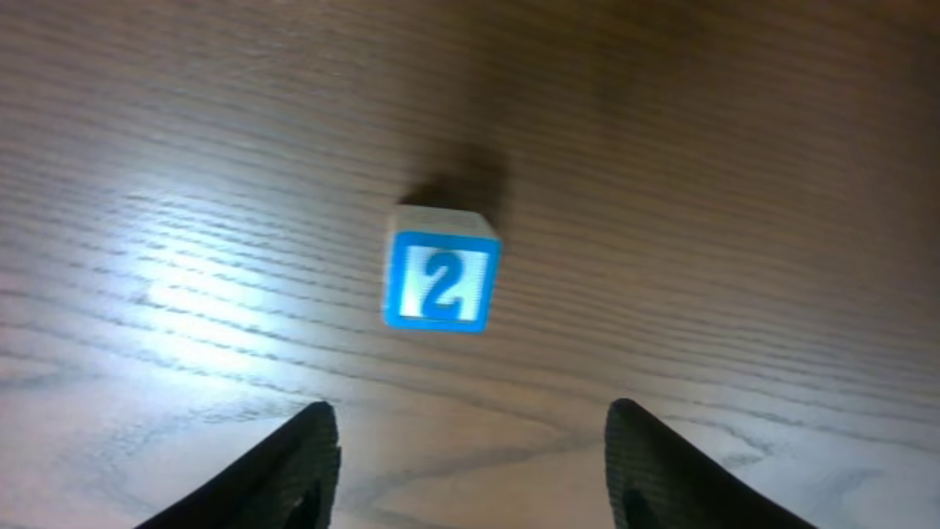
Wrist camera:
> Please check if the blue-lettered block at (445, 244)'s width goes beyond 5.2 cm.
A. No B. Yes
A. No
